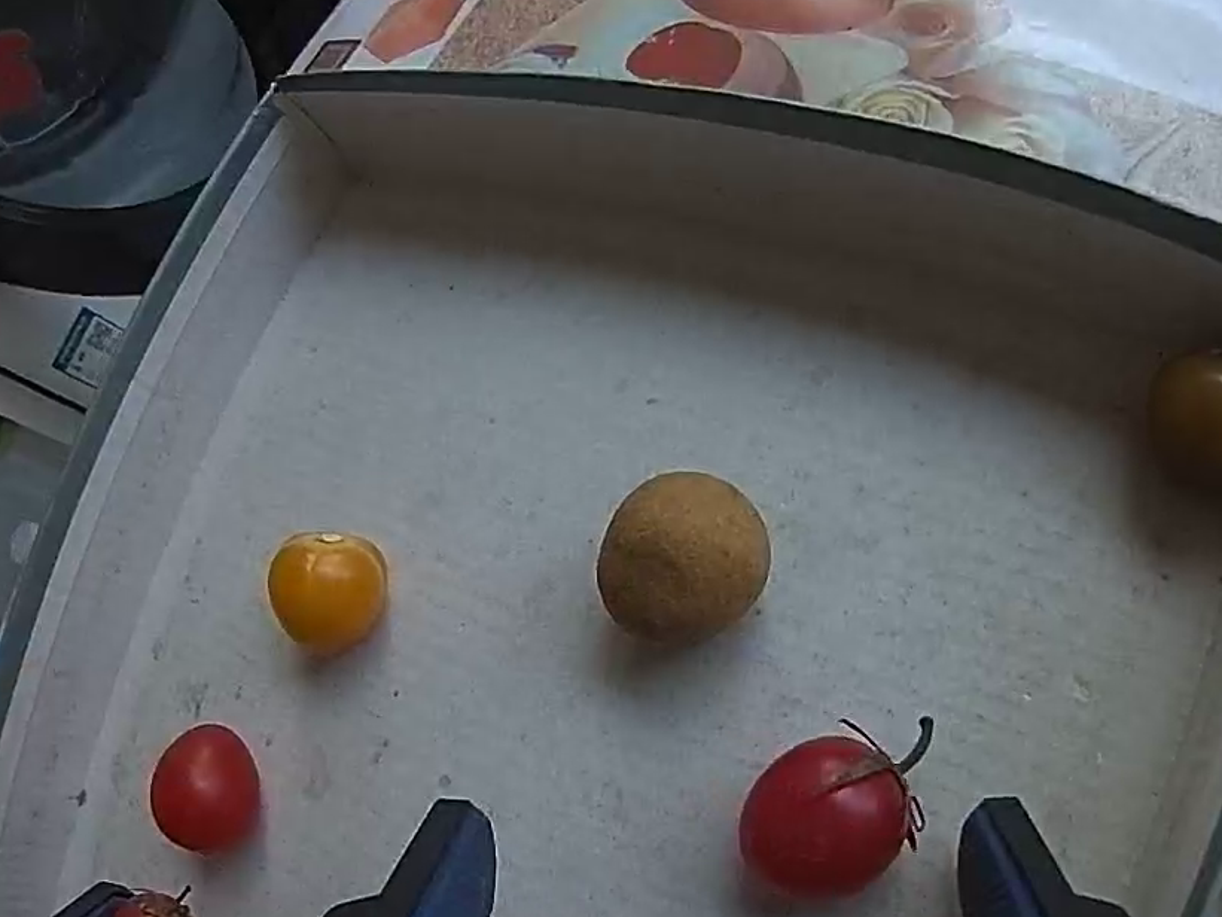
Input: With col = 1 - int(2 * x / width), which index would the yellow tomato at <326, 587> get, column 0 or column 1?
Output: Column 1
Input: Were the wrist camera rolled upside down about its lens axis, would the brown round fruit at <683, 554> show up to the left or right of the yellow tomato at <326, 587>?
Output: Left
